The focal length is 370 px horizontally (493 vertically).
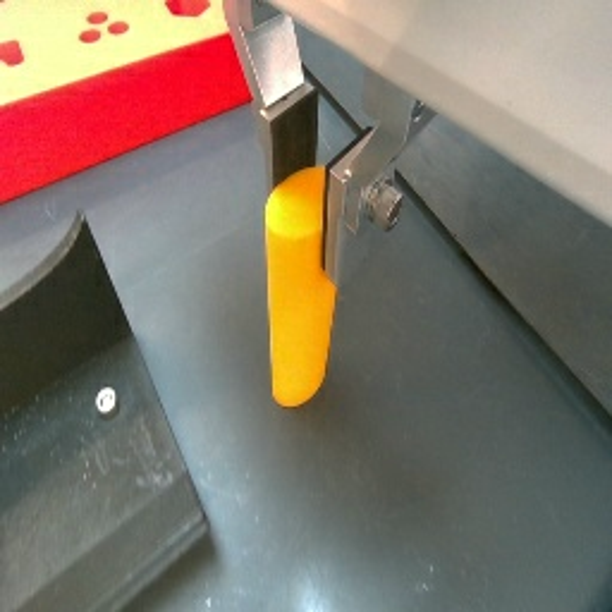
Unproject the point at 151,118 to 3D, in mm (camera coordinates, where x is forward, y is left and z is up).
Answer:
(283, 112, 108)

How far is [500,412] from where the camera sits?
0.21 m

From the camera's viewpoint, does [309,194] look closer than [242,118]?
Yes

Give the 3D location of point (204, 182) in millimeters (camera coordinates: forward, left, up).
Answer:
(278, 71, 69)

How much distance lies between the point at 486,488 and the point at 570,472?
50 mm

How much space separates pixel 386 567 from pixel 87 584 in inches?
5.02

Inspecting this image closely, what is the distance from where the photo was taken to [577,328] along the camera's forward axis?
0.22 metres

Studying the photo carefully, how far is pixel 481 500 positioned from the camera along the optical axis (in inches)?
7.51

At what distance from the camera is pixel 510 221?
0.24 m

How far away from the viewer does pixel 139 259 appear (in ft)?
0.80

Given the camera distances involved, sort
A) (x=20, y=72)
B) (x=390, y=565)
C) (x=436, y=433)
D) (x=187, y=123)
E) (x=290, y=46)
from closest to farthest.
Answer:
(x=290, y=46) < (x=390, y=565) < (x=436, y=433) < (x=20, y=72) < (x=187, y=123)

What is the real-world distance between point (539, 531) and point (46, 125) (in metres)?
0.34

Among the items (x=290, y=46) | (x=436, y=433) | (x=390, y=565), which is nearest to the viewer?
(x=290, y=46)

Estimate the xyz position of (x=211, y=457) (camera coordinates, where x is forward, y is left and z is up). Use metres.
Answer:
(0.191, 0.045, -0.059)

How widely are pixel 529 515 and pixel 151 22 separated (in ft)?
1.13

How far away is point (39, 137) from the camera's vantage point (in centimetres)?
24.7

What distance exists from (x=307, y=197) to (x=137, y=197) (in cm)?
17.4

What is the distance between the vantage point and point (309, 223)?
13.9 centimetres

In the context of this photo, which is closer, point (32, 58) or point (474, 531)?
point (474, 531)

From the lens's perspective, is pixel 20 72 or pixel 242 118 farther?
pixel 242 118

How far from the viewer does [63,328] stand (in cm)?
17.9

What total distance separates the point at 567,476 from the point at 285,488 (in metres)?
0.15

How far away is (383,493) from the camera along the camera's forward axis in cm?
18.9
